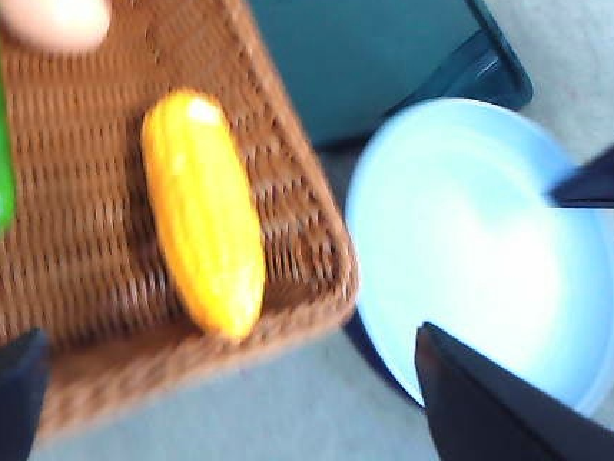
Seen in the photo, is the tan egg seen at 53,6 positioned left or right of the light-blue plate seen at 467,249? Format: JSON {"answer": "left"}
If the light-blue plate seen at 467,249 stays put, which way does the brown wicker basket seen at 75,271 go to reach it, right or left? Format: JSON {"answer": "right"}
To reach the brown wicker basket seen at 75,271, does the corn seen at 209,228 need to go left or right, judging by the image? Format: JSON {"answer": "left"}
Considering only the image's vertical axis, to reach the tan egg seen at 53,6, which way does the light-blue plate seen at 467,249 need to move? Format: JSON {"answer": "up"}
